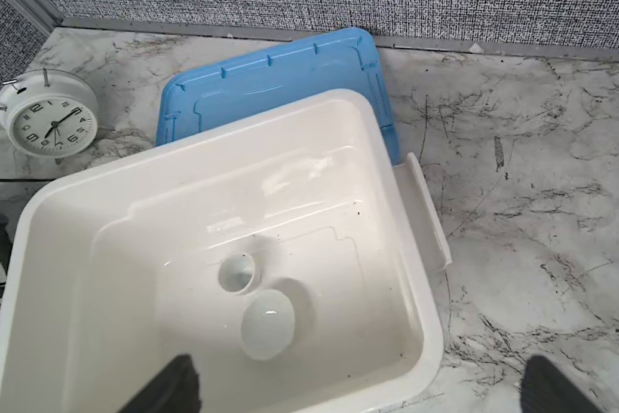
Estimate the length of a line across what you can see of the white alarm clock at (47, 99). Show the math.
Physical size ≈ 11.8 cm
Edges: (47, 69), (47, 156)
Apparent size = 156 - 69 = 87 px
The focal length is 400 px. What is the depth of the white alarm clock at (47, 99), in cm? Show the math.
Distance = focal length · physical size / apparent size = 400 · 11.8 / 87 = 54.3 cm
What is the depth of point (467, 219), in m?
0.47
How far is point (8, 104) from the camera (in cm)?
52.2
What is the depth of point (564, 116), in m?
0.51
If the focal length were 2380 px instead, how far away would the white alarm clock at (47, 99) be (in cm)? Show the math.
Distance = focal length · physical size / apparent size = 2380 · 11.8 / 87 = 322.8 cm
